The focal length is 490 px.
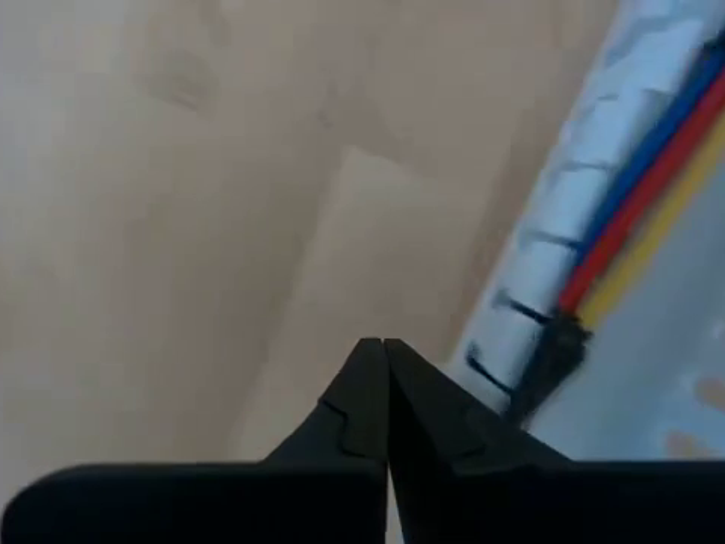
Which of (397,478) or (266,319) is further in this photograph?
(266,319)

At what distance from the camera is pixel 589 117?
0.120 m

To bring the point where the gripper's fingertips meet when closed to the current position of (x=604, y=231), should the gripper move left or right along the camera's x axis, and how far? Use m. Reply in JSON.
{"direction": "right", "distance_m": 0.051}

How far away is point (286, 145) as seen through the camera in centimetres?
13.3

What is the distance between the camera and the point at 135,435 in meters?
0.136

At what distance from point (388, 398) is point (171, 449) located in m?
0.086

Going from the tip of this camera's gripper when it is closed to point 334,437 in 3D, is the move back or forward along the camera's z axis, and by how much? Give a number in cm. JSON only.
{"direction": "back", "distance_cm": 4.6}

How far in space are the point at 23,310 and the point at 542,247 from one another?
0.496ft

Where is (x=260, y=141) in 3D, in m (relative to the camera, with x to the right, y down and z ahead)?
(-0.028, -0.036, 0.134)

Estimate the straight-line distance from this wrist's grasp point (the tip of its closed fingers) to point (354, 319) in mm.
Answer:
22

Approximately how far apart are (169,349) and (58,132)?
0.245 ft

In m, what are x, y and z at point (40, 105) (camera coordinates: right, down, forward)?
(-0.097, -0.050, 0.143)

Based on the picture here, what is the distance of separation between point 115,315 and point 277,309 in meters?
0.048

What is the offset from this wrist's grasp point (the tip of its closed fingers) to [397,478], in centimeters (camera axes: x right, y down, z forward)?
(0.0, 1.7, -2.2)

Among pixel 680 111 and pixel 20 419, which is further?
pixel 20 419

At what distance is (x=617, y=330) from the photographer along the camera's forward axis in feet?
0.397

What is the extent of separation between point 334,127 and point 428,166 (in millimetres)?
27

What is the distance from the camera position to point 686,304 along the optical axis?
12.0 cm

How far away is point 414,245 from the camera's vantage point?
0.128m

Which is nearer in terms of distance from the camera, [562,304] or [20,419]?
[562,304]

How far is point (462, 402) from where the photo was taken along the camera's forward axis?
0.247ft

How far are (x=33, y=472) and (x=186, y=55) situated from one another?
132 millimetres

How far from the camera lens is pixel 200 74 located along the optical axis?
13.7 centimetres

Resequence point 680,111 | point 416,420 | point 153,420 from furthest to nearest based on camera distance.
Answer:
point 153,420 > point 680,111 > point 416,420

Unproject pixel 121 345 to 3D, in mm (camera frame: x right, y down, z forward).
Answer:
(-69, 21, 136)

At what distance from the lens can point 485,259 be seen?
12.5 cm

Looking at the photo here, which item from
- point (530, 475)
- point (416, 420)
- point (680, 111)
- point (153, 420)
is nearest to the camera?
point (530, 475)
